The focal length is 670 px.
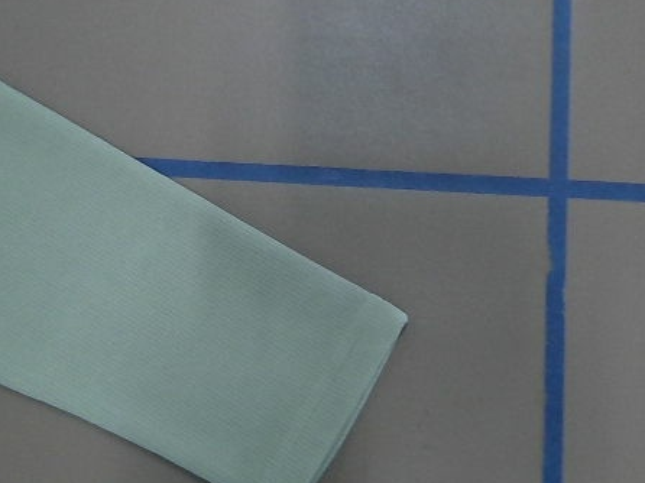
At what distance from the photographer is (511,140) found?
0.364 m

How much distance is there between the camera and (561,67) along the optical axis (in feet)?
1.217

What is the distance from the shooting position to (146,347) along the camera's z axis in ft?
1.154

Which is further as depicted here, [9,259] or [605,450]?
[9,259]

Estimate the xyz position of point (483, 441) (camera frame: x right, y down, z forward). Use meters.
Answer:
(0.082, 0.102, 0.335)

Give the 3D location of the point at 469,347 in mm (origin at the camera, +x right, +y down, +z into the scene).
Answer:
(76, 55, 344)

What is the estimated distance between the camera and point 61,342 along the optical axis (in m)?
0.354

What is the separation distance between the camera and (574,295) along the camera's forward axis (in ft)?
1.138

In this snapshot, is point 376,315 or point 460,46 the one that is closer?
point 376,315

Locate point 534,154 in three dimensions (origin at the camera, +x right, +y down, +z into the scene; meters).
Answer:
(0.114, -0.047, 0.362)

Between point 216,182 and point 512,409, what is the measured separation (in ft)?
0.648

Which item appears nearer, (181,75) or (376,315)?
(376,315)

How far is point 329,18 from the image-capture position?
1.257 ft

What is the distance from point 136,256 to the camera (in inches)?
14.20

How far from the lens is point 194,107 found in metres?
0.377

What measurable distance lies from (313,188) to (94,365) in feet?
0.490

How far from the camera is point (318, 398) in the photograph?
34.2 centimetres

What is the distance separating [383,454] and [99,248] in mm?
187

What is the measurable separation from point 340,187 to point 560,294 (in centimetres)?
12.9

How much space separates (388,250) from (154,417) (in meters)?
0.151

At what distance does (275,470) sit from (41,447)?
0.408ft
